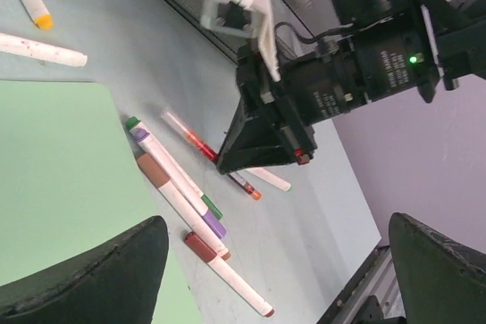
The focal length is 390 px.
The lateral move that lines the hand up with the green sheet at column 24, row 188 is 15.8 centimetres to the left.
